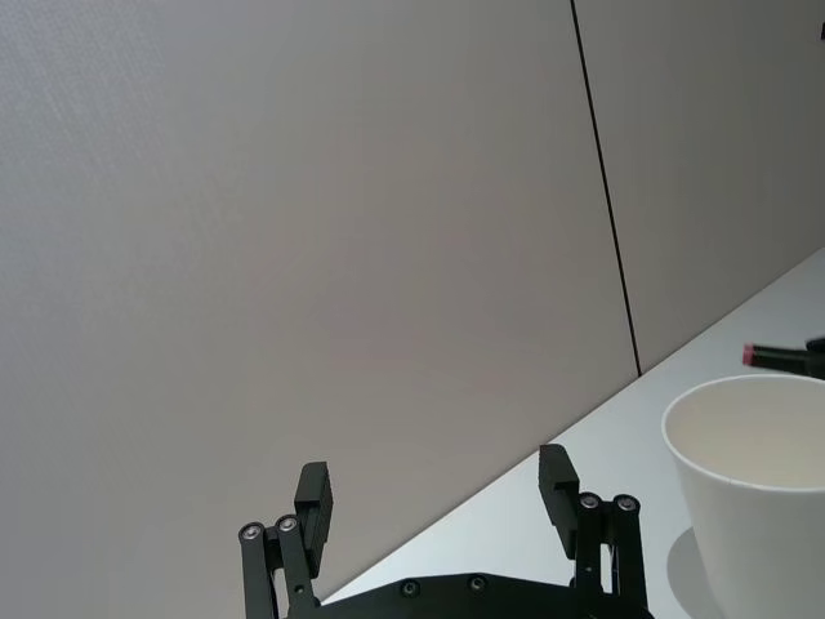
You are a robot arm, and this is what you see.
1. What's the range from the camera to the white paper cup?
Approximately 10.8 inches.
